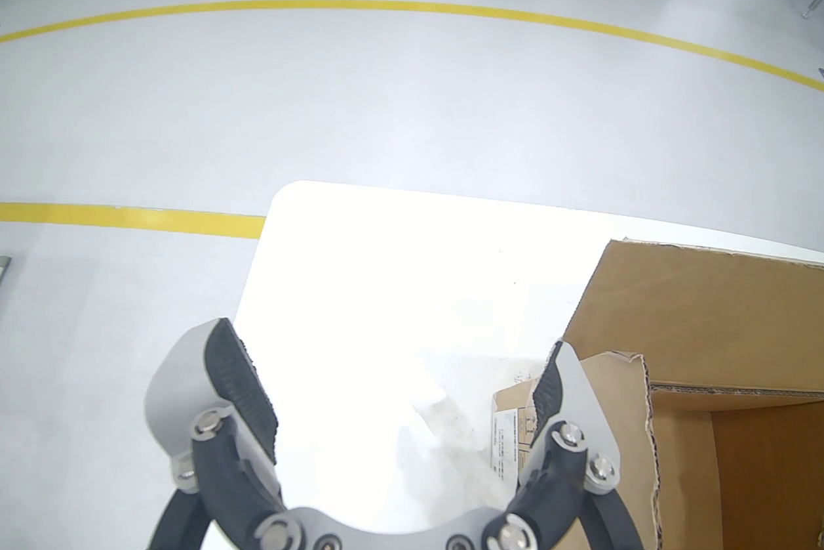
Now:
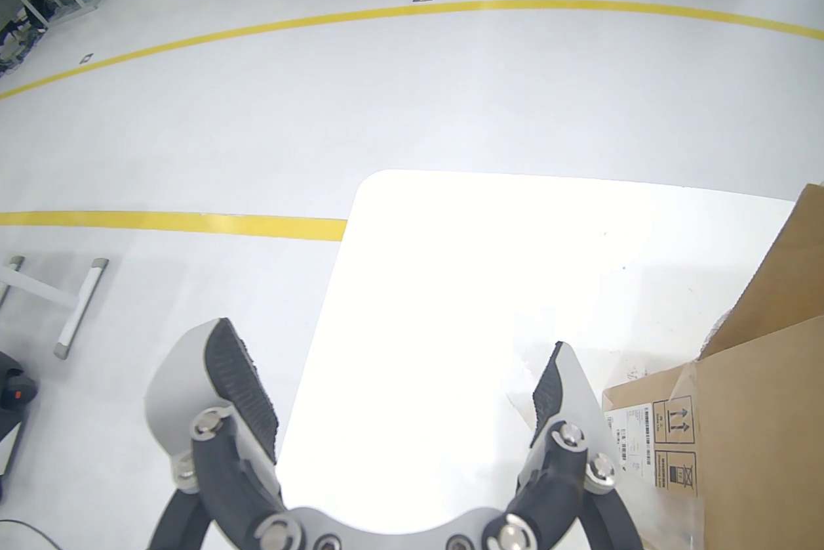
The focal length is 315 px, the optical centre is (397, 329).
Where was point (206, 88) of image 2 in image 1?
[124, 69]
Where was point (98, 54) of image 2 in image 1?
[5, 26]
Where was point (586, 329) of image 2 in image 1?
[481, 339]
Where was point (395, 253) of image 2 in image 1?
[310, 267]
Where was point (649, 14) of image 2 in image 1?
[573, 28]
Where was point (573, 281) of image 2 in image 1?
[471, 295]
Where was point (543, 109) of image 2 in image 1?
[472, 116]
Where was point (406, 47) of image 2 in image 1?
[340, 42]
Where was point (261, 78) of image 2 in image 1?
[185, 61]
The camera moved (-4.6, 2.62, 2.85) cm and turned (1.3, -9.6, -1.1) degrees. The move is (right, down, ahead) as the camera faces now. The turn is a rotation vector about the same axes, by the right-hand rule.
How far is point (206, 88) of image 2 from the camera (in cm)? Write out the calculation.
Match in image 1: (124, 69)
Lens distortion: too large to triangulate
Depth by eye ≈ 167.4 cm
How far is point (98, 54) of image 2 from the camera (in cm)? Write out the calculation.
Match in image 1: (5, 26)
Lens distortion: too large to triangulate
Depth by eye ≈ 210.5 cm
